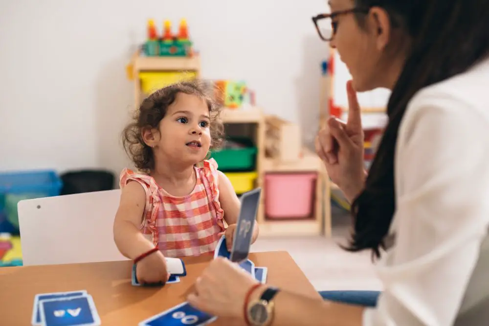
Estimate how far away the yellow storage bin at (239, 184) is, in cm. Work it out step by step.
Edges: (224, 174), (257, 174)
Real span ≈ 20.0 cm
Apparent span = 257 - 224 = 33 px
Focal length ≈ 550 px
Depth = focal length * real span / apparent span = 550 * 20.0 / 33 = 333.3 cm
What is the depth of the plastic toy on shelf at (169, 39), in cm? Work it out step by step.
Edges: (141, 45), (192, 45)
Real span ≈ 30.5 cm
Apparent span = 192 - 141 = 51 px
Depth = focal length * real span / apparent span = 550 * 30.5 / 51 = 328.9 cm
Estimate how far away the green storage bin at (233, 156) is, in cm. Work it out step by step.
Edges: (210, 154), (256, 154)
Real span ≈ 28.2 cm
Apparent span = 256 - 210 = 46 px
Depth = focal length * real span / apparent span = 550 * 28.2 / 46 = 337.2 cm
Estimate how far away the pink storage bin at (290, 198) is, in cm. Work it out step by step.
Edges: (264, 195), (315, 195)
Real span ≈ 32.1 cm
Apparent span = 315 - 264 = 51 px
Depth = focal length * real span / apparent span = 550 * 32.1 / 51 = 346.2 cm
